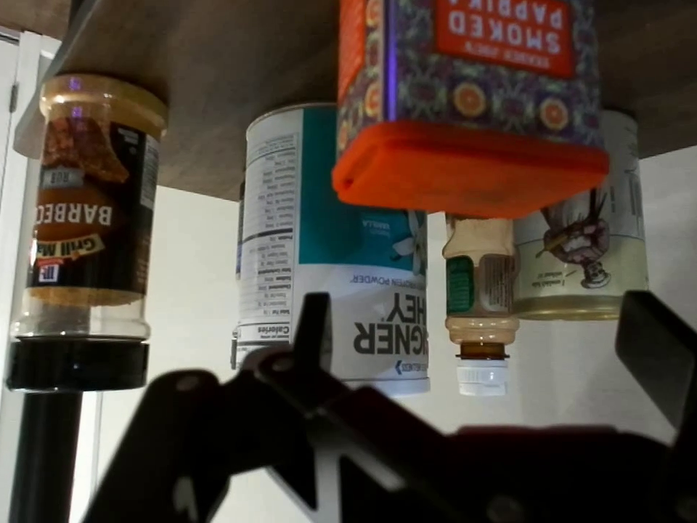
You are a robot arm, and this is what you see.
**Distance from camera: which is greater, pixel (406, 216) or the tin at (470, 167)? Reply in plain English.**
Of pixel (406, 216) and the tin at (470, 167), the one sitting further away is pixel (406, 216).

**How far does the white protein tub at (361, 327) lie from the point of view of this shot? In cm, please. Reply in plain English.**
From where the picture was taken, the white protein tub at (361, 327) is about 24.1 centimetres away.

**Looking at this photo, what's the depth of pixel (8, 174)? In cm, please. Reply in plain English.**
Relative to the camera, pixel (8, 174) sits at a depth of 210.9 centimetres.

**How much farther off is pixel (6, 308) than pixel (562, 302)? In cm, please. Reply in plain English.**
Pixel (6, 308) is more remote from the camera than pixel (562, 302) by 179.2 centimetres.

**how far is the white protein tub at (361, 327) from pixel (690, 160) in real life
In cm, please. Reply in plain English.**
As the crow flies, pixel (690, 160) to the white protein tub at (361, 327) is 31.5 centimetres.

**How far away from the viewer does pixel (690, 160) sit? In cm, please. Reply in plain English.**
The range from the camera to pixel (690, 160) is 39.2 centimetres.

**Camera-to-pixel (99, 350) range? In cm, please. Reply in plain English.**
The estimated depth of pixel (99, 350) from the camera is 22.7 centimetres.

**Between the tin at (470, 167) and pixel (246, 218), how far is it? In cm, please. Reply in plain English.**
The real-world distance between pixel (246, 218) and the tin at (470, 167) is approximately 17.6 centimetres.

